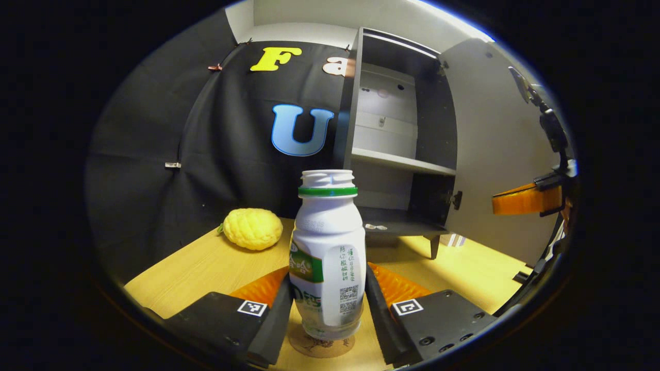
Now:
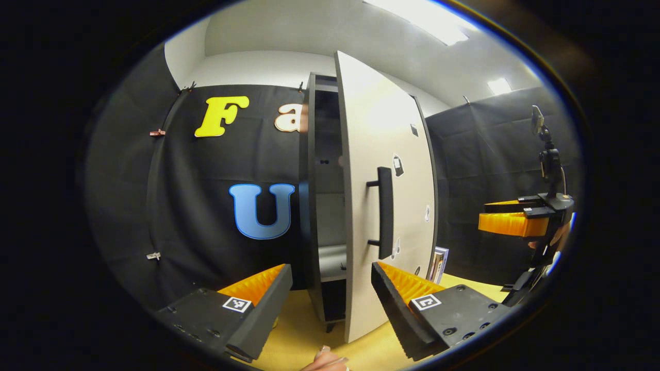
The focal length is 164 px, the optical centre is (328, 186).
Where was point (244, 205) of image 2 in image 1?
[283, 122]
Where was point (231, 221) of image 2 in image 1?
[267, 135]
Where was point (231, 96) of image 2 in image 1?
[286, 47]
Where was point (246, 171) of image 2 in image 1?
[292, 96]
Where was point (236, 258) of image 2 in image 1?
[262, 176]
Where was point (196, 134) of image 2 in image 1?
[251, 68]
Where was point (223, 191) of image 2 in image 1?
[266, 109]
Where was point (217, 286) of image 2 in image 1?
[228, 209]
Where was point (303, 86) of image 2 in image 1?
[349, 47]
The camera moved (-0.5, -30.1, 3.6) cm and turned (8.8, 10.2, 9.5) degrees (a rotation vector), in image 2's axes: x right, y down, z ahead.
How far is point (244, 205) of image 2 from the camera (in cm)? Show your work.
Match in image 1: (283, 122)
Lens distortion: too large to triangulate
Depth ≈ 71.4 cm
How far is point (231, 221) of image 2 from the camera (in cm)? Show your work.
Match in image 1: (267, 135)
Lens distortion: too large to triangulate
Depth ≈ 68.3 cm
